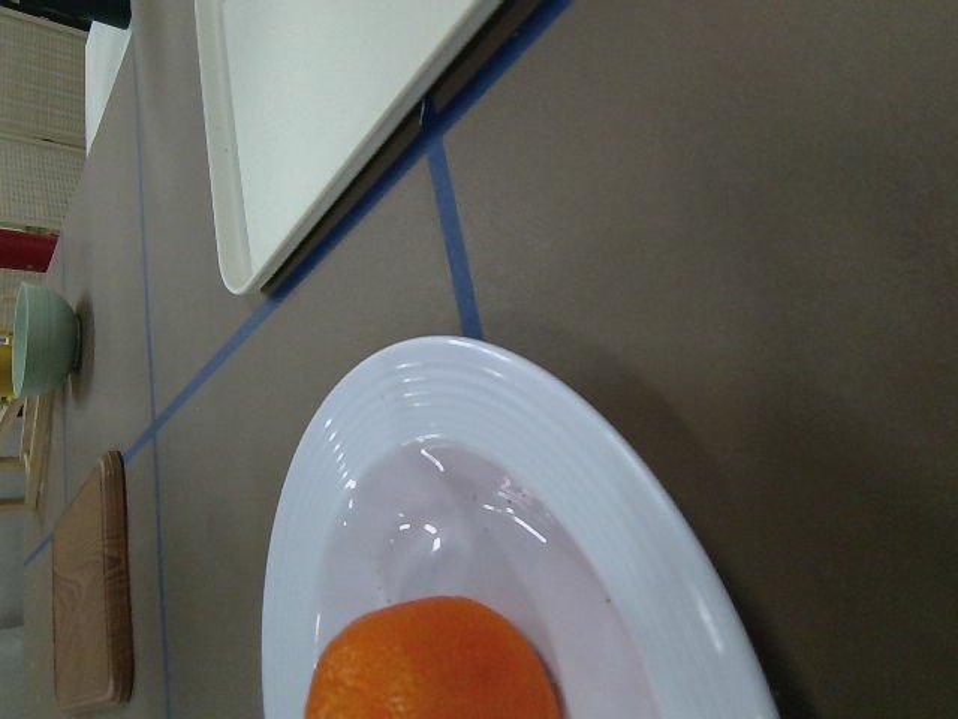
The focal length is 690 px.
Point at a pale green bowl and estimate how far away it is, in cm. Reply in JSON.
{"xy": [45, 321], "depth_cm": 77.5}
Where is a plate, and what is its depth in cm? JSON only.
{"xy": [454, 472], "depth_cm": 20.5}
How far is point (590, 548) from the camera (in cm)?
15.2
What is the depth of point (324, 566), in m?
0.26
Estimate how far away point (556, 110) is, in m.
0.21
